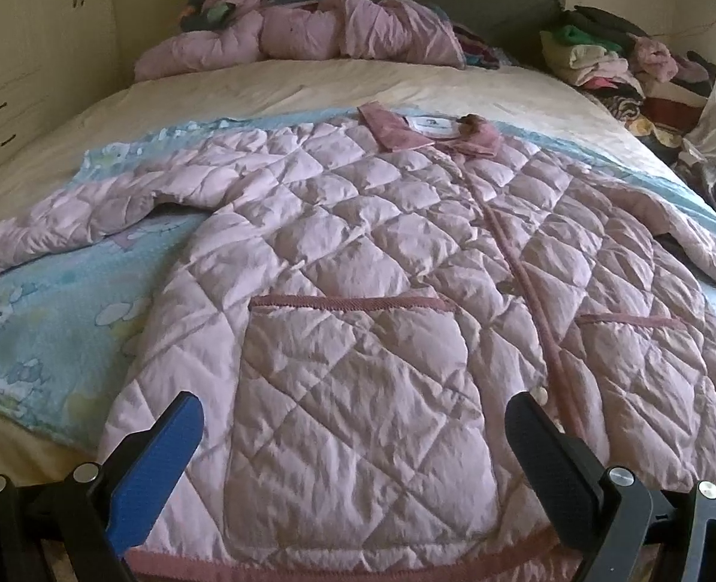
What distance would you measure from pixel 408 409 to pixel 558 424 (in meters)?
0.10

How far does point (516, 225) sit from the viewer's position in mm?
354

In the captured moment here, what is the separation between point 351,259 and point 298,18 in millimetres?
1375

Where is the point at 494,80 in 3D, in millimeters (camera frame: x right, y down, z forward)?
(492, -758, 1111)

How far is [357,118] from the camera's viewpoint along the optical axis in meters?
0.54

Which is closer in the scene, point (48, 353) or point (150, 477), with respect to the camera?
point (150, 477)

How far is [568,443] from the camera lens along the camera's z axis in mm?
76

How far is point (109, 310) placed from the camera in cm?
27.4

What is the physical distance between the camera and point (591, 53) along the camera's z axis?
3.887 feet

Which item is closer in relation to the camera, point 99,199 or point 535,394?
point 535,394

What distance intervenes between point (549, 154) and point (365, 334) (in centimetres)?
50.3

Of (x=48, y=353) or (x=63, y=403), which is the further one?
(x=48, y=353)

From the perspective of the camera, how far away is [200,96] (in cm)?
89.7

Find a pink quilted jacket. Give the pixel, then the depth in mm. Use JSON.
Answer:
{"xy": [382, 249], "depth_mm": 303}

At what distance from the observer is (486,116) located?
0.74m

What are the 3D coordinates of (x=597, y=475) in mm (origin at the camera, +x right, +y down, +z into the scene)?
(54, 41, 63)

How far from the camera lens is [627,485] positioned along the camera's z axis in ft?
0.18

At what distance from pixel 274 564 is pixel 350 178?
0.39m
